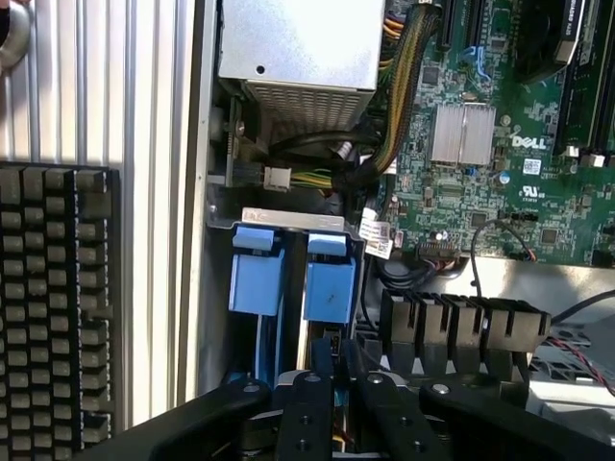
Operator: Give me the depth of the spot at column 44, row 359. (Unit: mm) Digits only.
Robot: 309
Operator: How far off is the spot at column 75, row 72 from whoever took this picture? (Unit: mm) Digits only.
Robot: 315
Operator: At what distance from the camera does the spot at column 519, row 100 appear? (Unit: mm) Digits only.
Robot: 288
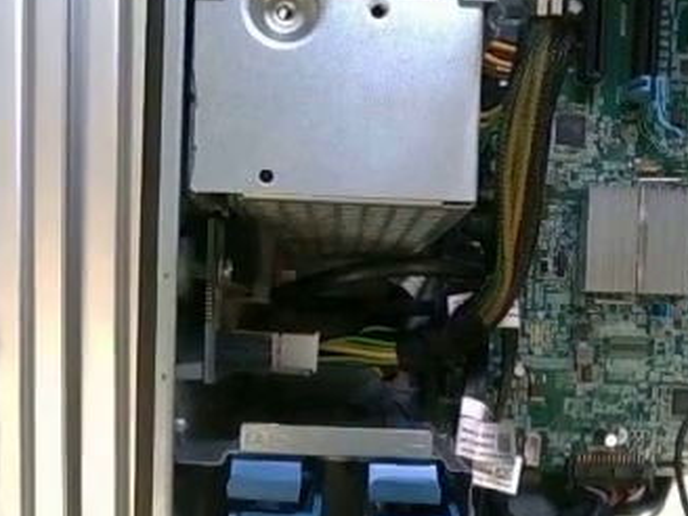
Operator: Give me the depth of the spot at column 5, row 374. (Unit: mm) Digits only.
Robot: 349
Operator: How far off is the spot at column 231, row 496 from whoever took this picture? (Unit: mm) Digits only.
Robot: 184
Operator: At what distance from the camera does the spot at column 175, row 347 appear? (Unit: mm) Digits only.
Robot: 180
